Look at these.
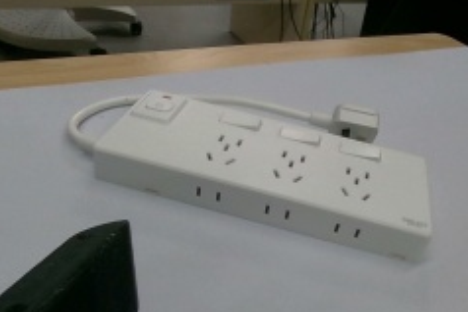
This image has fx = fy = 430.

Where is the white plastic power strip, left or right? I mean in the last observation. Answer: right
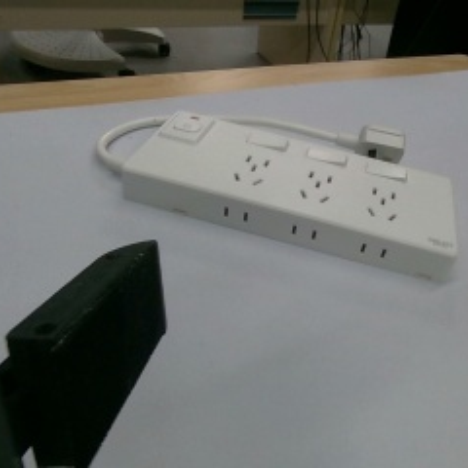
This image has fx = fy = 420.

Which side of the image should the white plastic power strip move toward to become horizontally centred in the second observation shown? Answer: left
